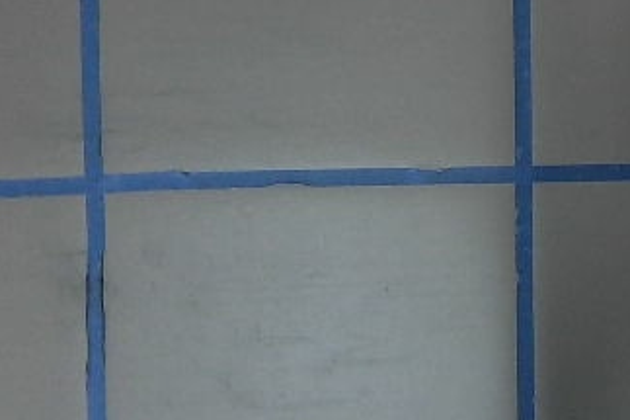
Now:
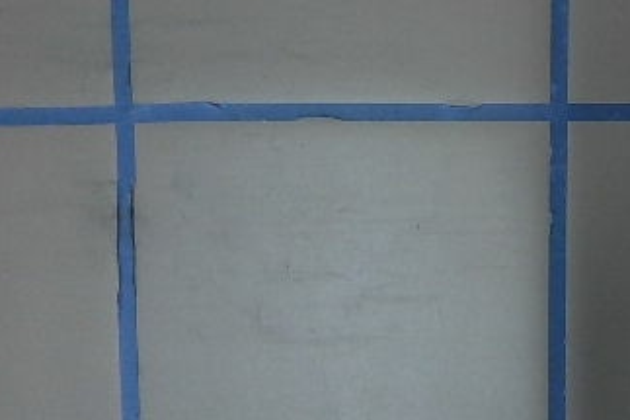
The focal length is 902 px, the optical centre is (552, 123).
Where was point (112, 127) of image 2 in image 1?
[82, 198]
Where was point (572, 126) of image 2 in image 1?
[537, 187]
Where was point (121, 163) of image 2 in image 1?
[92, 232]
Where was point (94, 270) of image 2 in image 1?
[63, 341]
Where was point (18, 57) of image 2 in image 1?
out of view
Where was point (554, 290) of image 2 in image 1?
[522, 349]
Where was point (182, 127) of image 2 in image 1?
[152, 196]
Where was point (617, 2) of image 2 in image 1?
[578, 68]
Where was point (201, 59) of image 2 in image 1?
[172, 129]
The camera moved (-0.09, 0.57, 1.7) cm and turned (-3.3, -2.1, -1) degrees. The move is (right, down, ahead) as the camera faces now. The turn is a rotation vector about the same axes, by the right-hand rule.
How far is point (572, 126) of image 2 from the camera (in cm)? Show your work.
In image 1: (537, 187)
Lens distortion: small
Corrected for the turn = (537, 187) rotated by (3.3, 2.1, 1) degrees = (569, 135)
Parallax in y = 135 - 126 = 9 px, too small to triangulate
Estimated depth ≈ 51.0 cm
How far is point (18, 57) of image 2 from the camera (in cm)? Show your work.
In image 1: out of view, so can't triangulate
Estimated depth ≈ 50.1 cm
